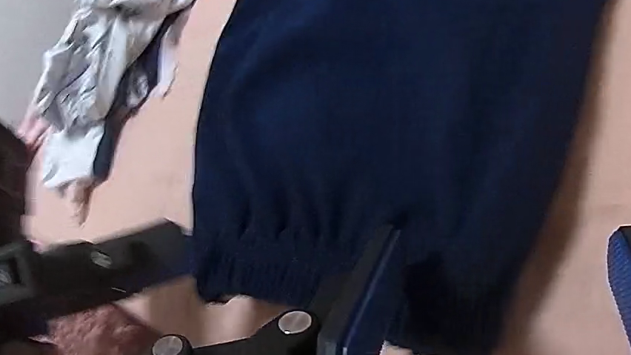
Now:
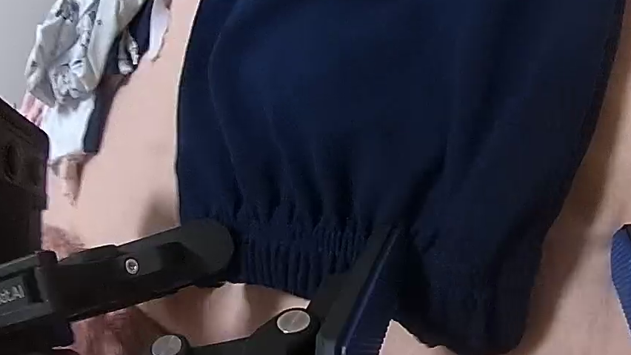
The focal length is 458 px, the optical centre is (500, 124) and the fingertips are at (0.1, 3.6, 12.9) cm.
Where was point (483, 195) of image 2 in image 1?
[472, 225]
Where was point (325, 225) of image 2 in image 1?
[322, 246]
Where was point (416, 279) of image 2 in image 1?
[413, 283]
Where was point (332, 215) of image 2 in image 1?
[328, 236]
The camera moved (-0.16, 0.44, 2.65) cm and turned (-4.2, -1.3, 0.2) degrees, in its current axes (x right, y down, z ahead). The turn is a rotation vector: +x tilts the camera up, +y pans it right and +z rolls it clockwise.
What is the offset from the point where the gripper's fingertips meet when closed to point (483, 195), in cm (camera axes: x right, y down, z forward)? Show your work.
Same point in image 1: (472, 225)
Lens distortion: small
Corrected for the turn = (472, 225) rotated by (4.2, 1.3, -0.2) degrees = (483, 190)
Parallax in y = 190 - 195 = -5 px, too small to triangulate
Depth ≈ 11.9 cm
Right of the camera = (x - centre x) × depth / focal length = (483 - 500) × 11.9 / 458 = -0.4 cm
Down from the camera = (y - centre y) × depth / focal length = (195 - 124) × 11.9 / 458 = 1.8 cm
Offset = (right, down, depth) - fingertips = (-0.4, 1.8, 11.9) - (0.1, 3.6, 12.9) = (-0.5, -1.8, -1.0) cm
Between the fingers? no
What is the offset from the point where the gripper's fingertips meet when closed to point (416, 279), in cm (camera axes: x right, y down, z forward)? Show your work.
Same point in image 1: (413, 283)
Lens distortion: too large to triangulate
Depth ≈ 11.9 cm
Right of the camera ≈ -2.3 cm
Down from the camera ≈ 4.3 cm
Offset = (right, down, depth) - fingertips = (-2.3, 4.3, 11.9) - (0.1, 3.6, 12.9) = (-2.4, 0.7, -1.0) cm
Between the fingers? maybe
